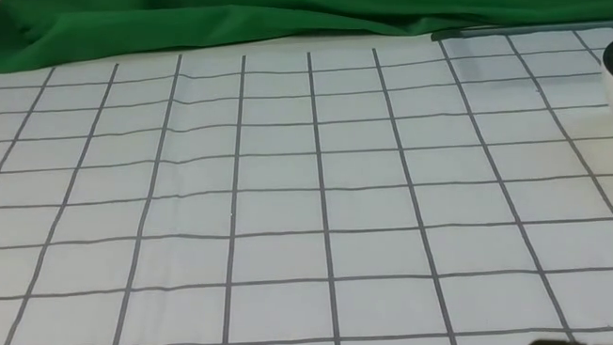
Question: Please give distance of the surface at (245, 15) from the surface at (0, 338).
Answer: 13.4 inches

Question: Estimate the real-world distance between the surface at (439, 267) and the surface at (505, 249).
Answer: 1.4 inches

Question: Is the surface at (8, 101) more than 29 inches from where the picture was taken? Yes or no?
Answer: no

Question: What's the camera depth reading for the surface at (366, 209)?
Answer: 17.2 inches

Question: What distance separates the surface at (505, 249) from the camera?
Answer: 15.9 inches

